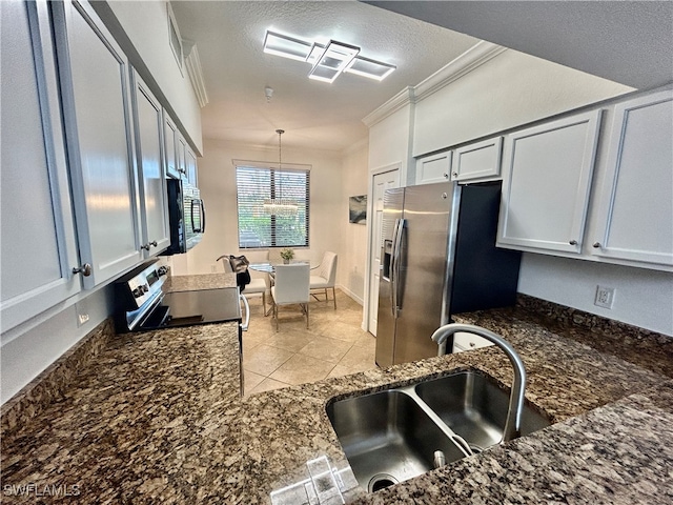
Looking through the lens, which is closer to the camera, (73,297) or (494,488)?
(494,488)

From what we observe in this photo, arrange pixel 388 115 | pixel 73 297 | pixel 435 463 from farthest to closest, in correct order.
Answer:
1. pixel 388 115
2. pixel 435 463
3. pixel 73 297

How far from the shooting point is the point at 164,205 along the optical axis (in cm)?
149

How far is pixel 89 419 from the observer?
0.78 m

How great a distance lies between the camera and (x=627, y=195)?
118 centimetres

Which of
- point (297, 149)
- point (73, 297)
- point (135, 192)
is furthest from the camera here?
point (297, 149)

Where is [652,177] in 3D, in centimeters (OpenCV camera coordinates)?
(134, -32, 111)

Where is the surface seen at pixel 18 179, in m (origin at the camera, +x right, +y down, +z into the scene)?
(-0.61, -0.14, 0.50)

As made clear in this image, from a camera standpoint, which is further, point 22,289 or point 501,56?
point 501,56

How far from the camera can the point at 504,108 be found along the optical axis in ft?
5.93

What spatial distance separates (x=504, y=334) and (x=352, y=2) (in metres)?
2.07

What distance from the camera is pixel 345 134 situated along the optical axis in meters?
4.07

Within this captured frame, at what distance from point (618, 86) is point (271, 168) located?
4.56 meters

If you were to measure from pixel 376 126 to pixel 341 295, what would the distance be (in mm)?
3135

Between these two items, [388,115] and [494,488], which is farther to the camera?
[388,115]

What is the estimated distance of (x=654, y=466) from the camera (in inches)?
23.3

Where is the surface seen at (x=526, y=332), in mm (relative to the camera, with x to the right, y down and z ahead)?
(1074, 455, 1489)

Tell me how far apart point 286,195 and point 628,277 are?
470 centimetres

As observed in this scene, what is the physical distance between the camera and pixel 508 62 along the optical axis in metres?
1.78

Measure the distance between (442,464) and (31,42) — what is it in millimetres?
1478

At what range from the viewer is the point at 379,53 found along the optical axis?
201 cm

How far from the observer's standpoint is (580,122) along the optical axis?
1.32m

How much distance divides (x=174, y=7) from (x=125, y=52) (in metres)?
0.90
